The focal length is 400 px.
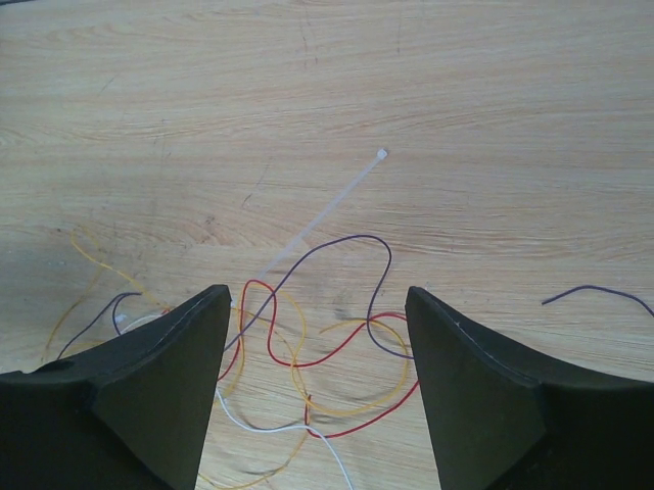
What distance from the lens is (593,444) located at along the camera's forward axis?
0.050 m

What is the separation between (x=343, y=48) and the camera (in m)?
0.428

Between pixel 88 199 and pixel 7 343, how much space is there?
17.1 centimetres

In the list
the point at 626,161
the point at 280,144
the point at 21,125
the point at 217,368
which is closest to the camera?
the point at 217,368

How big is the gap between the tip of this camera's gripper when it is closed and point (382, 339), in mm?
193

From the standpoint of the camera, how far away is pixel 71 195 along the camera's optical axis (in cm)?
45.7

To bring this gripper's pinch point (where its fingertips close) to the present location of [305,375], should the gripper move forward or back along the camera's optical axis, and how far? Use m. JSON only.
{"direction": "forward", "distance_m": 0.184}

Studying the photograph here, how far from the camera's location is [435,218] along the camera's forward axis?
1.140ft

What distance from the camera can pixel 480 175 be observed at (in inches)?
13.77

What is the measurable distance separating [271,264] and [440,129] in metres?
0.202

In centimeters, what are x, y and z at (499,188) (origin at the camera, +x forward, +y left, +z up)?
(34.2, -14.5, 5.1)

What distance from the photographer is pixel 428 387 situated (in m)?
0.121

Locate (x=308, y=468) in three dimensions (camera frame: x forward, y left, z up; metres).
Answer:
(0.311, 0.017, -0.172)

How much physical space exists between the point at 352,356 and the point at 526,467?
10.65 inches

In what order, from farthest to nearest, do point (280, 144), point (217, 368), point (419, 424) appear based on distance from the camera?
point (280, 144) → point (419, 424) → point (217, 368)

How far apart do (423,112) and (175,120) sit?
0.276 meters

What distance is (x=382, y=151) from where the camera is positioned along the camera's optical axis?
37.5 cm

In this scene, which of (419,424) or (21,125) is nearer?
(419,424)

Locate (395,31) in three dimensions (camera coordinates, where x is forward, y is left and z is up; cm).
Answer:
(41.9, -7.0, 22.8)

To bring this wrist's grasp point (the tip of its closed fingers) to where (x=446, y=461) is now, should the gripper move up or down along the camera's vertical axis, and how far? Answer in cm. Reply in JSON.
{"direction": "down", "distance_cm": 3.8}

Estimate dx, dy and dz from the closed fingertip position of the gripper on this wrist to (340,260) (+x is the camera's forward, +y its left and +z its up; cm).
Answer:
(20.7, -1.6, 0.6)

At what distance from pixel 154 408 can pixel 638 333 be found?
0.329 m

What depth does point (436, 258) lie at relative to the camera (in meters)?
0.337

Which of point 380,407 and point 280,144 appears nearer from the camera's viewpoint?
point 380,407

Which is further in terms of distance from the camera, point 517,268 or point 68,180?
point 68,180

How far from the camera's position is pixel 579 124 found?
0.342 metres

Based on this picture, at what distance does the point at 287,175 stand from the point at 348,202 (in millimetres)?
71
